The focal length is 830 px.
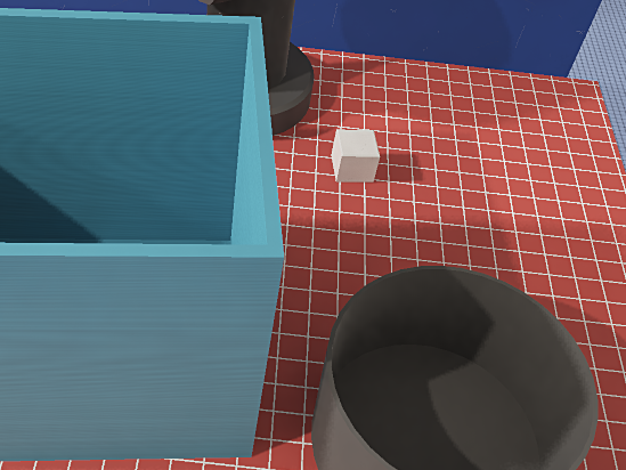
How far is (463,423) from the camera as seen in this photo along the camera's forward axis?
0.610 metres

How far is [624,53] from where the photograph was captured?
2373 mm

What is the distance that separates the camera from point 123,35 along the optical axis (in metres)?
0.527

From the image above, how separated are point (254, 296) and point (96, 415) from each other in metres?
0.155

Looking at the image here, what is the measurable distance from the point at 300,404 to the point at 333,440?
0.084 meters

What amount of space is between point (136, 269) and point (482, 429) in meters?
0.316

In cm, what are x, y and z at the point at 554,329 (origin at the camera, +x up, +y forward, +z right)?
(-6.3, 56.8, 16.1)

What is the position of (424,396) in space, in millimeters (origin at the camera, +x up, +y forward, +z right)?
(-119, 621, 82)

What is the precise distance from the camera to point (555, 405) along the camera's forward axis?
0.582m

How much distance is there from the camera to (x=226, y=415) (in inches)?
20.74

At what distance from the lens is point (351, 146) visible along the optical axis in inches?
29.19

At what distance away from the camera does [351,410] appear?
23.82 inches

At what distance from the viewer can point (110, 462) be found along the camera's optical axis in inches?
21.97

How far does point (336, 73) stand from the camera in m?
0.862

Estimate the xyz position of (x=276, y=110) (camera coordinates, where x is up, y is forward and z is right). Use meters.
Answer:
(0.115, 0.763, -0.034)
